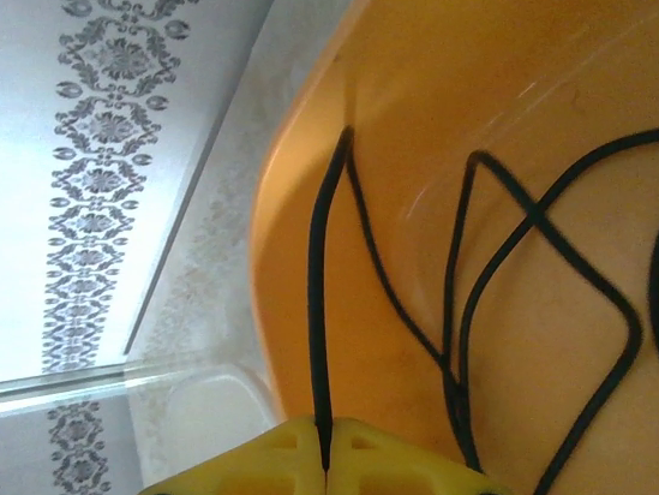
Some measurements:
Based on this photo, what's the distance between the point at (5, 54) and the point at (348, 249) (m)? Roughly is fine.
0.24 meters
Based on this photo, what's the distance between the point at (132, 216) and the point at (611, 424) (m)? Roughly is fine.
0.41 meters
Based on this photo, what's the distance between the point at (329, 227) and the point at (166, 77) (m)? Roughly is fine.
0.21 meters
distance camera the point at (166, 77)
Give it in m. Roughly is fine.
0.32 meters
